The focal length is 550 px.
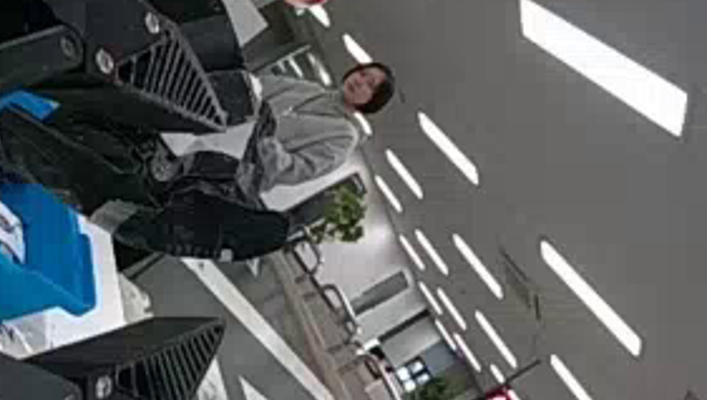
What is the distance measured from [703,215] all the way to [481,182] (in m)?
2.839

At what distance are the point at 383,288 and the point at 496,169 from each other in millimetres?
4139

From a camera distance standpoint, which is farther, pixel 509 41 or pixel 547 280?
pixel 547 280

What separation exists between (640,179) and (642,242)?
1.725 ft

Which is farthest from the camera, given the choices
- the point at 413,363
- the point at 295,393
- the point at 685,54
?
the point at 413,363

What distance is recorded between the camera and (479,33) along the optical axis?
4103mm

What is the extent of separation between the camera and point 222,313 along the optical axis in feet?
14.291

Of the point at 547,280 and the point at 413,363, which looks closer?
the point at 547,280

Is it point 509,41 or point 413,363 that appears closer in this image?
point 509,41

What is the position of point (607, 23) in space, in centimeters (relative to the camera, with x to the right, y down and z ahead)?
(133.5, -92.6, 278.3)

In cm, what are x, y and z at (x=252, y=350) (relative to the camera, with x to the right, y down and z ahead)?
(-82.4, 125.7, 457.6)

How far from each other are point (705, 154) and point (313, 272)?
6.735 m

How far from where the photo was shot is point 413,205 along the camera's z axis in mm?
8097

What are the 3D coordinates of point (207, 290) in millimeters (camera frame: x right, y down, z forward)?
(-1121, 709, 4335)

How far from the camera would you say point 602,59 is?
2829 millimetres

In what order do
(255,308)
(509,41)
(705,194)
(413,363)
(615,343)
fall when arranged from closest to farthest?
(705,194) < (509,41) < (615,343) < (255,308) < (413,363)

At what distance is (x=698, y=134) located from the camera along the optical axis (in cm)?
251.7

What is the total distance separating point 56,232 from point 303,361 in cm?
624.1

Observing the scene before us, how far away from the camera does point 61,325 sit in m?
0.587

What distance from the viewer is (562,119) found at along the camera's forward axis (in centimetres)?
361.9

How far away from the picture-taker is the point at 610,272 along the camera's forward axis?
3.998 meters

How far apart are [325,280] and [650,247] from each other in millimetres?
5914

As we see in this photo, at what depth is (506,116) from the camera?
170.61 inches
